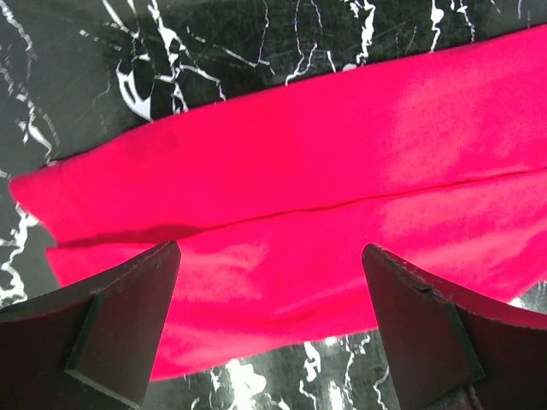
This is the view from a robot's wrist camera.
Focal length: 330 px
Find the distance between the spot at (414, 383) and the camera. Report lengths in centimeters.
Maybe 9.7 cm.
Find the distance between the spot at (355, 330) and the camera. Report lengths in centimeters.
Maybe 24.8 cm.
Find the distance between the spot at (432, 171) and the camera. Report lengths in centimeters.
Maybe 21.4 cm.
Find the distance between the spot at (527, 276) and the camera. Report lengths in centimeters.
Maybe 24.6 cm.
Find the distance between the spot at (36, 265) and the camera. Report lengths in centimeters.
Maybe 19.8 cm.
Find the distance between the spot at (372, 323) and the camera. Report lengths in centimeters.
Maybe 24.7 cm.
